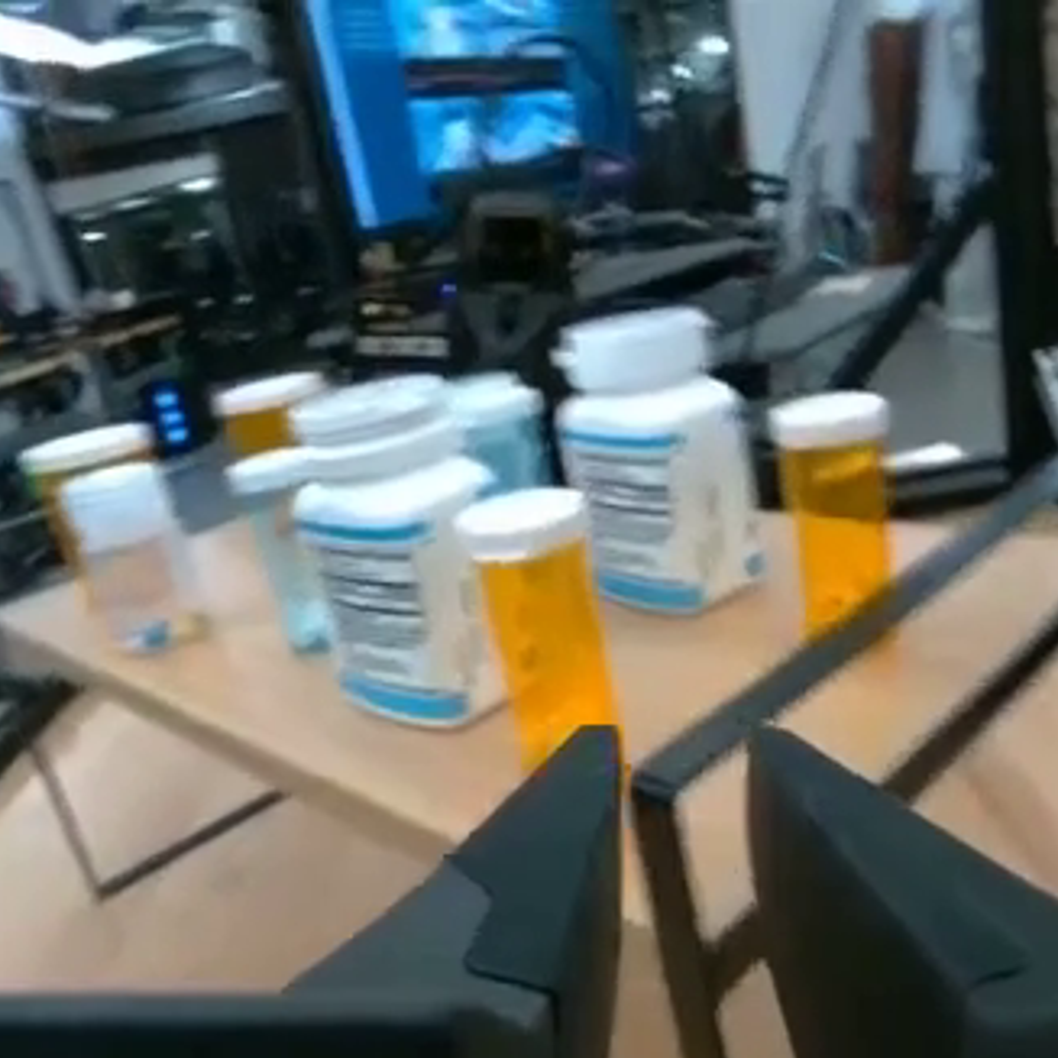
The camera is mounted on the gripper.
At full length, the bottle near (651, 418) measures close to 8.6 cm.
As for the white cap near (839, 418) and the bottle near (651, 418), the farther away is the bottle.
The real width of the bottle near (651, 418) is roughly 5.3 cm.
